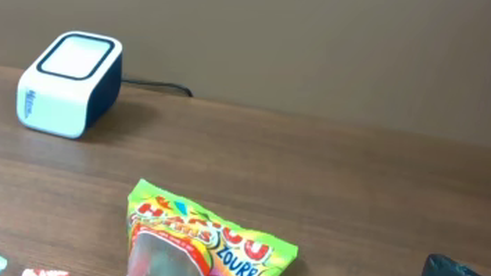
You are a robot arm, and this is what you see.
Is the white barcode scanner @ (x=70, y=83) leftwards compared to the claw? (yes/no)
yes
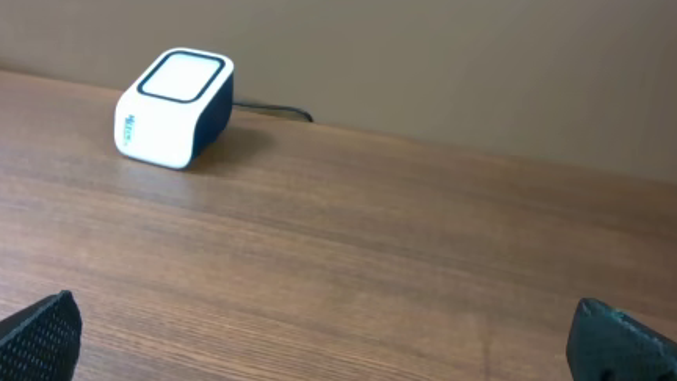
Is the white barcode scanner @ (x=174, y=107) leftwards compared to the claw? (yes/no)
yes
